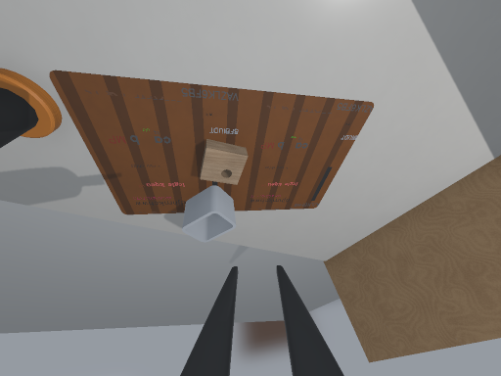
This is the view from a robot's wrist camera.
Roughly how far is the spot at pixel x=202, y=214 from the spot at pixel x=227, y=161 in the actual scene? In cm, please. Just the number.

12.6

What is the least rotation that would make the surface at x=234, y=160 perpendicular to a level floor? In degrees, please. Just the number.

90

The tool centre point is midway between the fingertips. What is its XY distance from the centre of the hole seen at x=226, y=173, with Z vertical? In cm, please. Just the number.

11.6

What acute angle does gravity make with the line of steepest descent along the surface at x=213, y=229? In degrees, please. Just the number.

0

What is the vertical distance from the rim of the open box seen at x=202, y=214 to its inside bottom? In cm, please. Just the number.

7.1

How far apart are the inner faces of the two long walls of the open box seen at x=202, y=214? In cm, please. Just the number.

6.9

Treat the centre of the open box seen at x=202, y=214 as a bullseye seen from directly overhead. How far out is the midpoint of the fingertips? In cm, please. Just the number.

23.7

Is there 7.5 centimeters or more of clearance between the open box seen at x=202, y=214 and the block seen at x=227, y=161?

Nope.

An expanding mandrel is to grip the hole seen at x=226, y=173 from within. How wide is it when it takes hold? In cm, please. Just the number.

2.1

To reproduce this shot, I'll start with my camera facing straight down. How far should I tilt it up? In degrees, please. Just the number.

44

